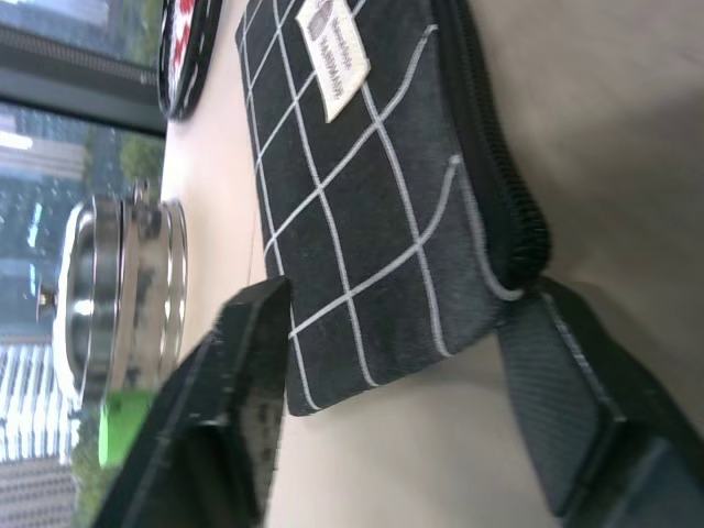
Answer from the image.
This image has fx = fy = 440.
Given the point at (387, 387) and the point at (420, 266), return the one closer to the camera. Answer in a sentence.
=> That would be the point at (420, 266).
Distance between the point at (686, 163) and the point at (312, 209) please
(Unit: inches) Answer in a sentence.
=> It comes to 4.6 inches.
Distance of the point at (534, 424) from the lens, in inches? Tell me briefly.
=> Around 3.0 inches.
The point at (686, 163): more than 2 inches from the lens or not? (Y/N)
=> Y
